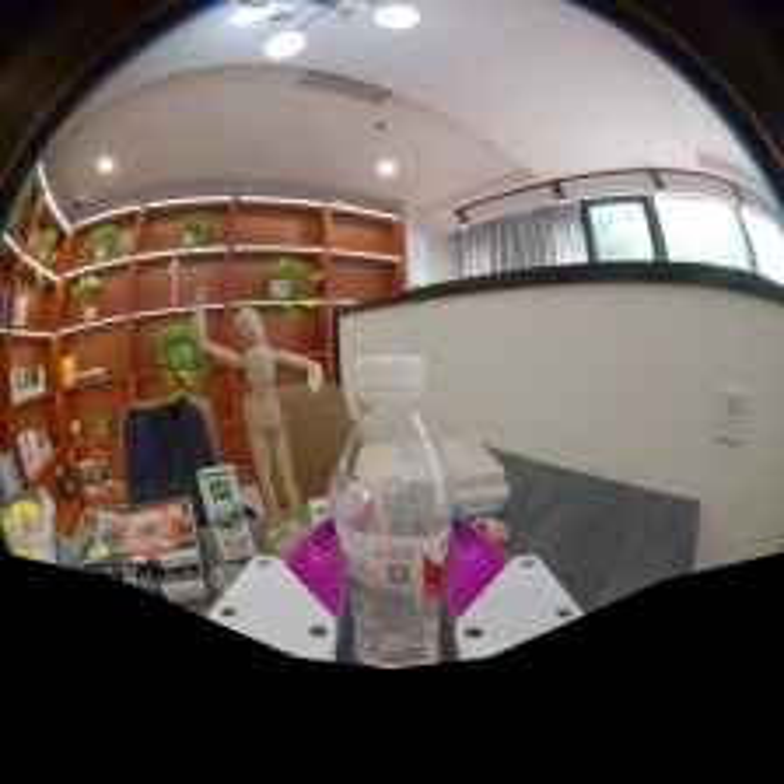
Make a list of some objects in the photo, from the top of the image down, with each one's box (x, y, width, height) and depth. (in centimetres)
1. gray curtain: [455, 203, 133, 73], 218.6 cm
2. green potted plant: [182, 214, 32, 31], 161.4 cm
3. green potted plant: [270, 256, 56, 66], 207.7 cm
4. wooden mannequin figure: [192, 287, 130, 266], 33.6 cm
5. green potted plant: [158, 322, 48, 77], 170.2 cm
6. brown chair: [242, 382, 112, 122], 105.3 cm
7. brown chair: [119, 396, 105, 80], 84.1 cm
8. green white box: [196, 466, 60, 94], 32.3 cm

